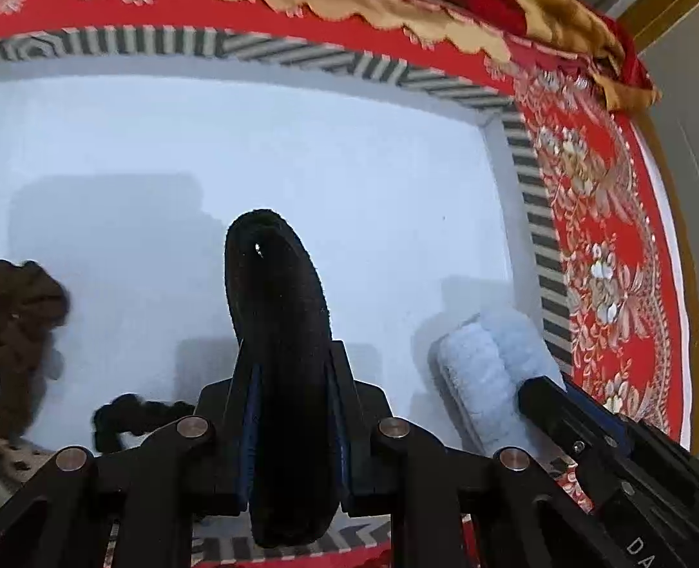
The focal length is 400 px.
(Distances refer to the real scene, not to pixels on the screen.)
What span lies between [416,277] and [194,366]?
0.117m

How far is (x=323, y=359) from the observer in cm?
10.8

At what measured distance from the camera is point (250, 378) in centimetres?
9.7

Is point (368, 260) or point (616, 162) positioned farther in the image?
point (616, 162)

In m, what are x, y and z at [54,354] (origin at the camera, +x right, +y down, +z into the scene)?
(-0.124, 0.033, 0.134)

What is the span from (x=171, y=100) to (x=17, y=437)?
0.181m

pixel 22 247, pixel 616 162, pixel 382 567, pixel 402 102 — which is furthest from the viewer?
pixel 616 162

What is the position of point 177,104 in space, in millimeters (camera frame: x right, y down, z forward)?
(-87, -93, 176)

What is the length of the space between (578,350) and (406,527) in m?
0.247

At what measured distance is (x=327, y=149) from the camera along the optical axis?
20.2 cm

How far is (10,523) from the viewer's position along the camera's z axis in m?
0.041

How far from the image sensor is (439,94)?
0.216m

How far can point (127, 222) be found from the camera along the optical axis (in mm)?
157

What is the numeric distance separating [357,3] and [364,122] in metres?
0.117

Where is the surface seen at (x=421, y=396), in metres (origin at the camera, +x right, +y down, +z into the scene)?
(0.037, 0.057, 0.193)

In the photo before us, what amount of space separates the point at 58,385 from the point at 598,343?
33.9cm

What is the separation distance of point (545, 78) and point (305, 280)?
349 millimetres

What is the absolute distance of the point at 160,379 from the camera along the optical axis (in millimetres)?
151

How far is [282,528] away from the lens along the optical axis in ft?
0.339

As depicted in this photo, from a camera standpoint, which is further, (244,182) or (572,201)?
(572,201)

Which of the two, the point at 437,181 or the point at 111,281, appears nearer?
the point at 111,281

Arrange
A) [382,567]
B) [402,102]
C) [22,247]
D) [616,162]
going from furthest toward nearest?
[616,162], [402,102], [382,567], [22,247]

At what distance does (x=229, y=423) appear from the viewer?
0.083 metres
